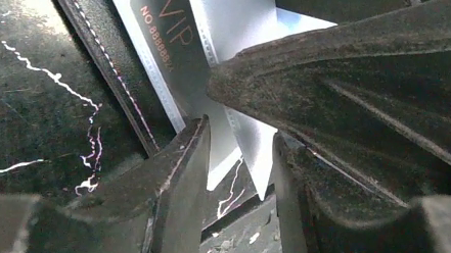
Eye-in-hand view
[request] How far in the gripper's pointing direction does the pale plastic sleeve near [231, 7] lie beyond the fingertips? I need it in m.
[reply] Around 0.018 meters to go.
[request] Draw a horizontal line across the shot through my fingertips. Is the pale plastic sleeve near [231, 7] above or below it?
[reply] In the shot, the pale plastic sleeve near [231, 7] is above the fingertips.
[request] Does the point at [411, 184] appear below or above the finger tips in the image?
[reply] The point at [411, 184] appears below the finger tips in the image.
